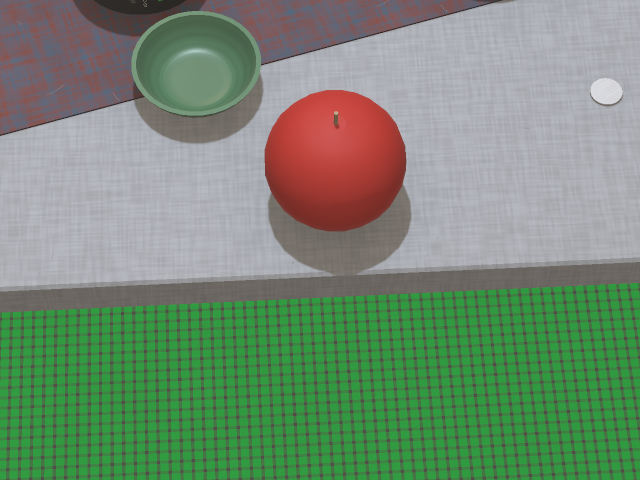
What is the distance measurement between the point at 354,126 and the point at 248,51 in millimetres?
130

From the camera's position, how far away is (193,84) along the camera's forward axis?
1.309 metres

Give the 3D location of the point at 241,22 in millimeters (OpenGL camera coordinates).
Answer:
(-50, 138, -1339)

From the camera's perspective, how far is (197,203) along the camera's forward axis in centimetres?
126.9

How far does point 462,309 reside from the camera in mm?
2093

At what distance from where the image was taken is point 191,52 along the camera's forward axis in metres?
1.321

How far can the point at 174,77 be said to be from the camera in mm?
1311

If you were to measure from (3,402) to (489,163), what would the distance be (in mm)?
879

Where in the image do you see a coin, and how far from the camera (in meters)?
(606, 92), 1.311 meters

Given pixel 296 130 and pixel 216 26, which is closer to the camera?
pixel 296 130

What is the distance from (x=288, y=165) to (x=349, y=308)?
0.893 m

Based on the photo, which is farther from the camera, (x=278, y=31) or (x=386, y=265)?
(x=278, y=31)

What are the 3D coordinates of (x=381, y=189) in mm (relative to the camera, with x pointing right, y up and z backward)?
(35, 29, -1212)

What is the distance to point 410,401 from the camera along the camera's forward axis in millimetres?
2039

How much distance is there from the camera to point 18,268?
124.5 cm

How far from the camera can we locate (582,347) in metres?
2.071

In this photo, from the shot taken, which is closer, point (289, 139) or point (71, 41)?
point (289, 139)

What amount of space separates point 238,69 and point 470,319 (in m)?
0.821
